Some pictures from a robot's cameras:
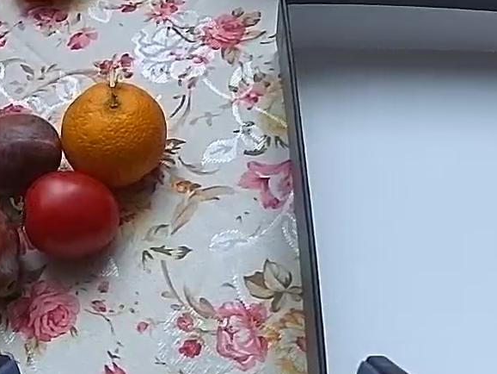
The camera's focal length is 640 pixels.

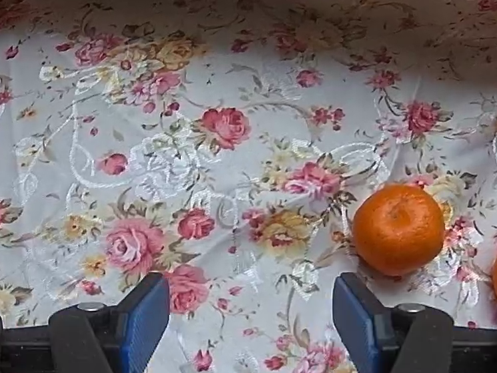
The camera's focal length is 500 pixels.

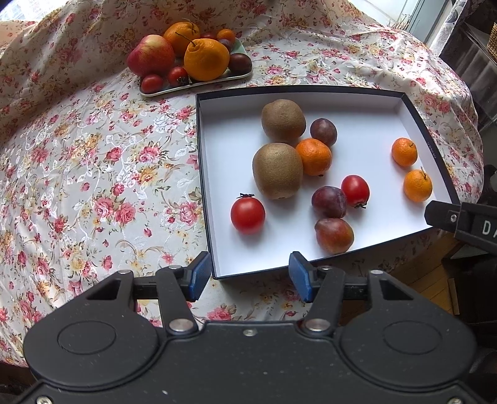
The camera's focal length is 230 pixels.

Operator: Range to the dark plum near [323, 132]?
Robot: 255 mm
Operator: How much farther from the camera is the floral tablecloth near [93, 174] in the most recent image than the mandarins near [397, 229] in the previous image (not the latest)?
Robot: 42 mm
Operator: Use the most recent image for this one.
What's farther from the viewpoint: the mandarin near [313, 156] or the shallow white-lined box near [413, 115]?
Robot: The shallow white-lined box
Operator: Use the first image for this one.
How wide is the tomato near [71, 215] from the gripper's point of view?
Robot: 37 mm
